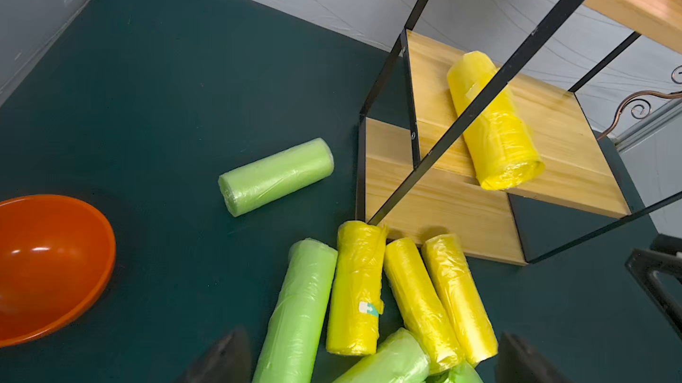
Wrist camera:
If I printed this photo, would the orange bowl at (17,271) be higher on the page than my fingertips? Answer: Yep
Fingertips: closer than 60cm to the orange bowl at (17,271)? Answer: Yep
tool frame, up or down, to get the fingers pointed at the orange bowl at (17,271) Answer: Down
